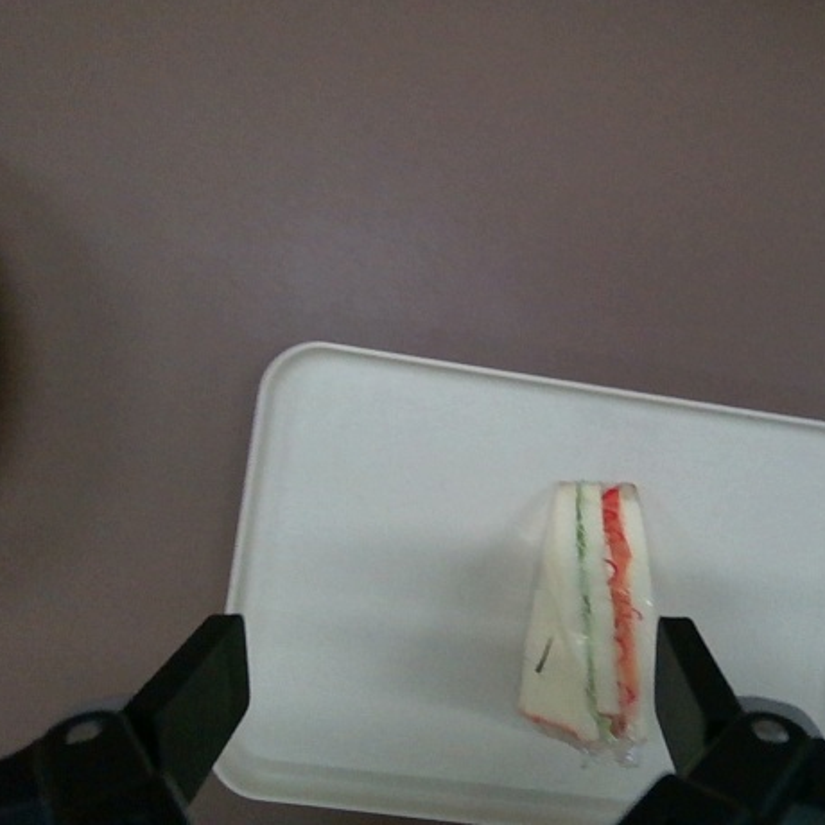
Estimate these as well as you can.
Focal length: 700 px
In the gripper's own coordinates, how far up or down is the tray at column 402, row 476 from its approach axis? Down 31 millimeters.
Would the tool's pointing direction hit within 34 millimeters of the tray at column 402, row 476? No.
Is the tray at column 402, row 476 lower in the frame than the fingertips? No.
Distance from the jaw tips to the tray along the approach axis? 245 millimeters.
